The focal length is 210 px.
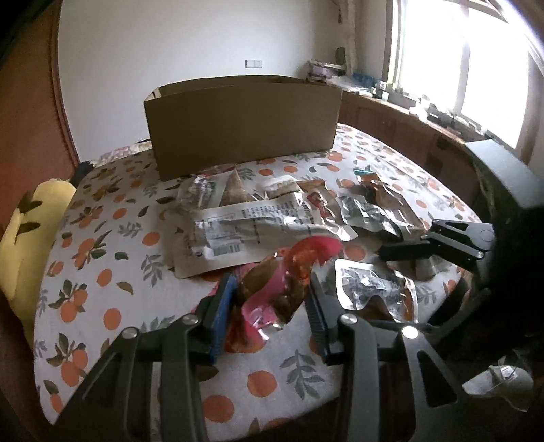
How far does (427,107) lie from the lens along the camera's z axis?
1133mm

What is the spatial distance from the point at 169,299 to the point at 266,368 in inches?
3.97

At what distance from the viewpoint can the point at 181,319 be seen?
7.3cm

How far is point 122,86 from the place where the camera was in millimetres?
1217

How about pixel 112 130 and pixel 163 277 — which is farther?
pixel 112 130

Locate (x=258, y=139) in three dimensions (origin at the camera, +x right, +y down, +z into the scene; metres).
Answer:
(-0.022, -0.131, 0.319)

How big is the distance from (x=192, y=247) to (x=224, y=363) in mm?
112

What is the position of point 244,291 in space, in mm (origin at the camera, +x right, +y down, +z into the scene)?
(-15, 37, 106)

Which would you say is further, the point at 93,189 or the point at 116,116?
the point at 116,116

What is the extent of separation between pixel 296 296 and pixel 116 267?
0.196 metres

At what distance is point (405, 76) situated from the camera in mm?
1323

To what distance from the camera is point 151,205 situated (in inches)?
10.18

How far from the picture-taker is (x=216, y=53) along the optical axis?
4.653 ft

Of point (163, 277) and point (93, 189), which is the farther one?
point (93, 189)

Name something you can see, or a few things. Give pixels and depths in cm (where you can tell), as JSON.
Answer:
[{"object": "open cardboard box", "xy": [242, 118], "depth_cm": 28.1}, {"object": "orange-print tablecloth", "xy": [101, 238], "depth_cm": 20.8}, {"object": "yellow plush cushion", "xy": [30, 225]}]

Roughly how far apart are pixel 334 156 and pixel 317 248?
31.9 cm

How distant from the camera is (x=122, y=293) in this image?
0.154 meters

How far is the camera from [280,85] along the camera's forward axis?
265mm
